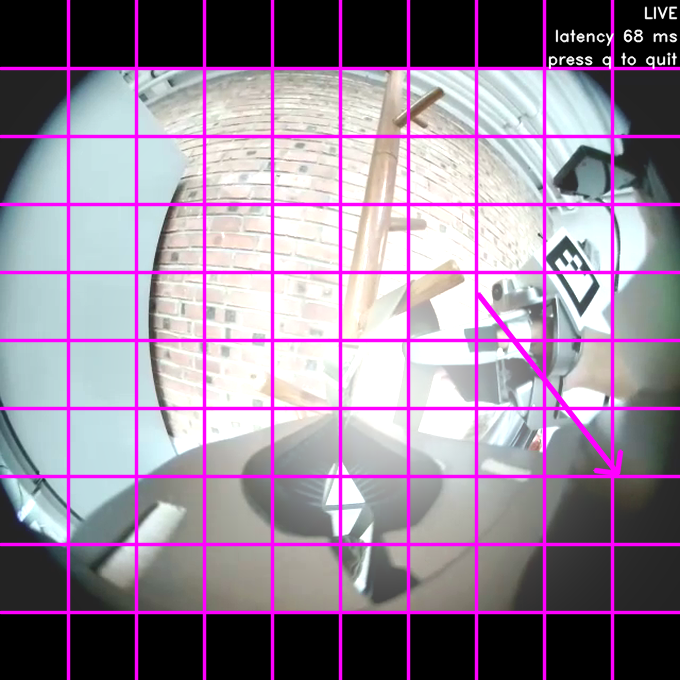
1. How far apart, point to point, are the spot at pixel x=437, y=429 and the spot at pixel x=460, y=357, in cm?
82.8 centimeters
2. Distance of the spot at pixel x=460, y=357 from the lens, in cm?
10.1 centimeters
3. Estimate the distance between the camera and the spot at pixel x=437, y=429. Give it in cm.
67.2 centimeters
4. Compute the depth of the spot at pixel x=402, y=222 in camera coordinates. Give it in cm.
16.1 centimeters
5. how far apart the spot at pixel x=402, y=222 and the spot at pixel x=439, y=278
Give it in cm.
12.7 centimeters
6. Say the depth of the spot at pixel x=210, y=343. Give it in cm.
44.4 centimeters
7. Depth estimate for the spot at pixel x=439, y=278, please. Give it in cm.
8.9 centimeters
